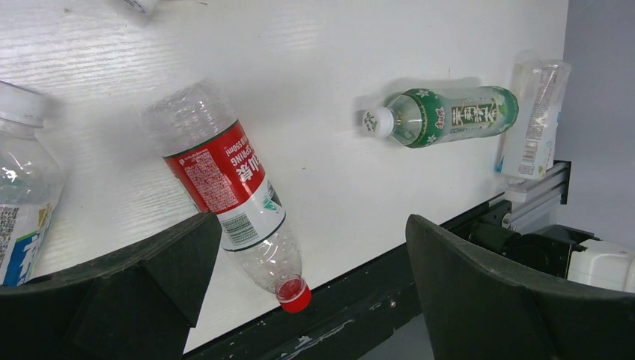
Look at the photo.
> If the photo were rotated 180 degrees, which side of the bottle at (x=190, y=124) would the white cap at (x=22, y=103) be on, right or left?
Right
> If a finger tracing straight across the picture must touch the bottle at (x=190, y=124) before the white cap at (x=22, y=103), does it start from the right or left?
Right
